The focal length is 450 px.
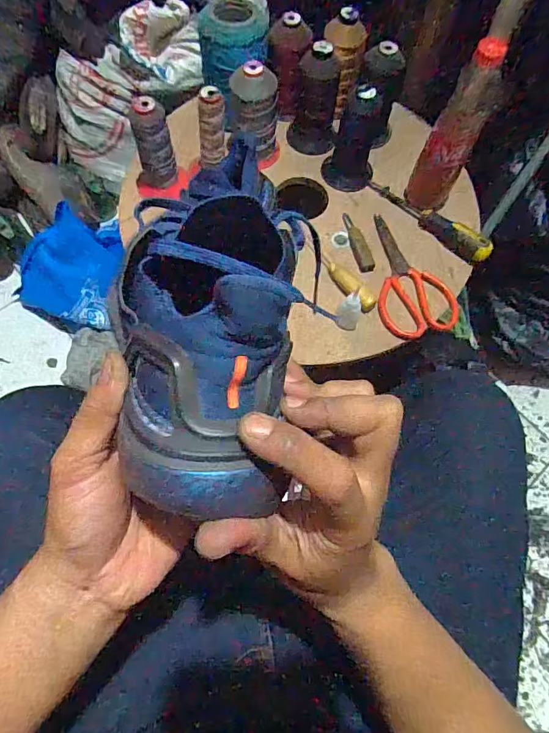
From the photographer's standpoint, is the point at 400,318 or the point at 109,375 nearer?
the point at 109,375

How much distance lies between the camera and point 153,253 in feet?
0.722

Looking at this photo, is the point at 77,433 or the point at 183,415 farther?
the point at 77,433

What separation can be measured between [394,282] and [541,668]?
0.703m

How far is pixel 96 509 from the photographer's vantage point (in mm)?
232

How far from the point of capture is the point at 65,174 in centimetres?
103.4

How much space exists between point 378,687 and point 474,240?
55.7 centimetres

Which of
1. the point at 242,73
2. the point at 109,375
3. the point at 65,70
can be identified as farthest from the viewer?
the point at 65,70

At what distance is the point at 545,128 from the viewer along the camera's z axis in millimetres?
708

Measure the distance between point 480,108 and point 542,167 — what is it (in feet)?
0.822

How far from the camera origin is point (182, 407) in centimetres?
19.3

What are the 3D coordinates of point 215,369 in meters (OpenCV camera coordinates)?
(-0.026, 0.001, 0.197)

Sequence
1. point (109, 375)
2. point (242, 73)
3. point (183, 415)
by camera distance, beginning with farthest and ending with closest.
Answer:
point (242, 73) → point (109, 375) → point (183, 415)

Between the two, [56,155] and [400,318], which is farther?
[56,155]

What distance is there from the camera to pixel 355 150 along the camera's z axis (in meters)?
0.686

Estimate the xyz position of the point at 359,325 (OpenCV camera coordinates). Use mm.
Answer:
(115, -56, 614)

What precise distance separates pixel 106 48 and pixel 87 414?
102.3 centimetres

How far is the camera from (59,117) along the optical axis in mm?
991

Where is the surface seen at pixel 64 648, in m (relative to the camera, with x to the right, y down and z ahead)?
(-0.115, 0.155, 0.248)

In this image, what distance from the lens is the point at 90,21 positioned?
0.907 meters

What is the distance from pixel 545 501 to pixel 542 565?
118 millimetres

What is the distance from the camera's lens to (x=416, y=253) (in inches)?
25.88

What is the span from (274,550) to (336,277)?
458mm
